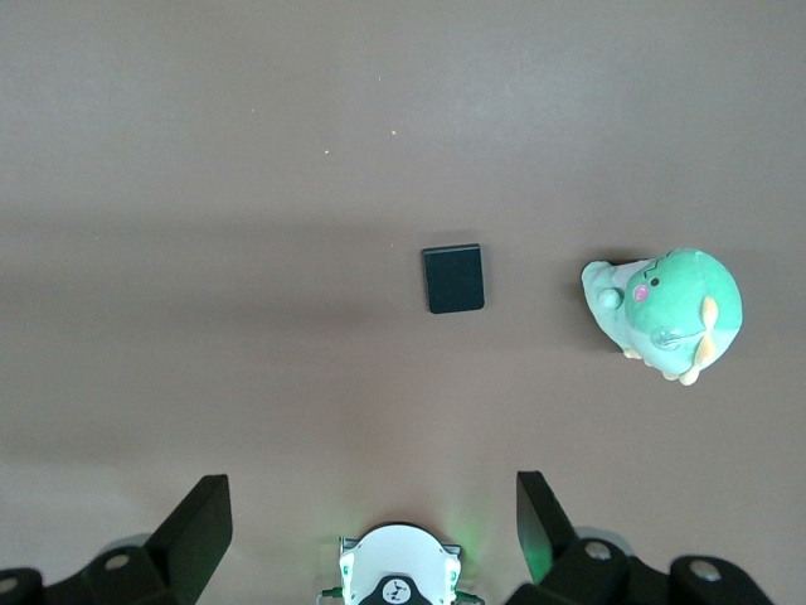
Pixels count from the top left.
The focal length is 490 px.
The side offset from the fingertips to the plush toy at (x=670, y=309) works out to 26.0 cm to the right.
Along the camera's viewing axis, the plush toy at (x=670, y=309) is 45.1 cm out.
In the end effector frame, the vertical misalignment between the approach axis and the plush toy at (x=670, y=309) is 2.2 cm up.
